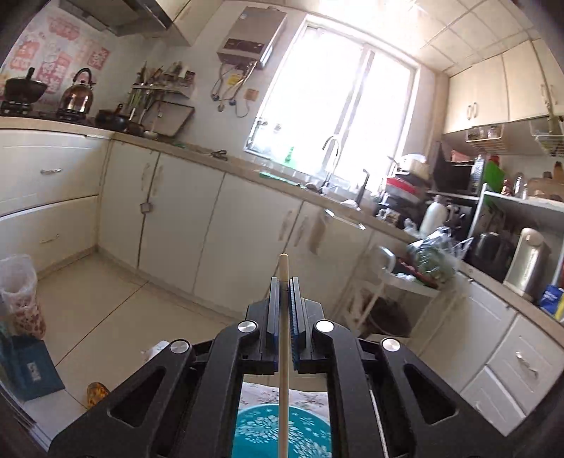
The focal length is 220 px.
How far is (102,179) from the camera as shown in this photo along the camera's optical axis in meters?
0.92

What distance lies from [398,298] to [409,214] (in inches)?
20.49

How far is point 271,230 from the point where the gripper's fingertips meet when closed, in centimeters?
85.4

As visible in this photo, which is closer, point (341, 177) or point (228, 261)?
point (228, 261)

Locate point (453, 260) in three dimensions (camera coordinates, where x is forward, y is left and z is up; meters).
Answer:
(0.714, -0.751, -0.136)

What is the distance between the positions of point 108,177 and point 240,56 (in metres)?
1.15

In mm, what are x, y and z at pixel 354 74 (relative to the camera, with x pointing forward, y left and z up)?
(1359, -600, 1253)

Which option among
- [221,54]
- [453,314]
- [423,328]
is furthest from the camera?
[221,54]

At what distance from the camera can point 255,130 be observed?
1.43 m

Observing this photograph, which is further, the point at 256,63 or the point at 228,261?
the point at 256,63

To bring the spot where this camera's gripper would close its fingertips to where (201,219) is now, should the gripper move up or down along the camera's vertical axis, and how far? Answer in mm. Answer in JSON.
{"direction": "up", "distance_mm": 78}

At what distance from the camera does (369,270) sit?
90.8 cm

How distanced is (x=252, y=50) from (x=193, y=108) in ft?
1.99

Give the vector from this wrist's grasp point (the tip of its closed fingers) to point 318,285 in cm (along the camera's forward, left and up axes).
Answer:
(90.6, -19.0, -24.5)

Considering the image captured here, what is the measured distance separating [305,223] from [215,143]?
91.3 centimetres

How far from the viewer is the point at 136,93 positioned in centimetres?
113.3

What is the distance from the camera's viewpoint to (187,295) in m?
1.08

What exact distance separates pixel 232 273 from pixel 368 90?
1678 millimetres

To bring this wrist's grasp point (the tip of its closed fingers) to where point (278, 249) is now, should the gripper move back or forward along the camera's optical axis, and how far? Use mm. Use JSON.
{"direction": "forward", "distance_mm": 871}

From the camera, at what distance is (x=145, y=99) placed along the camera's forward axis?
3.818 feet

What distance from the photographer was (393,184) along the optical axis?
1.18 m

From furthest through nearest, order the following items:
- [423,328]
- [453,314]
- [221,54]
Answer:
1. [221,54]
2. [423,328]
3. [453,314]

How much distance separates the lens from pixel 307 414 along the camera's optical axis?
7.03 inches

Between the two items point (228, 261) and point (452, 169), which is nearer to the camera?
point (228, 261)

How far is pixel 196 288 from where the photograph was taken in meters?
1.06

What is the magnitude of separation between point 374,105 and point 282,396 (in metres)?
1.86

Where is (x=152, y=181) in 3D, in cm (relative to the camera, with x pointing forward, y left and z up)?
(93.5, 63.9, 23.5)
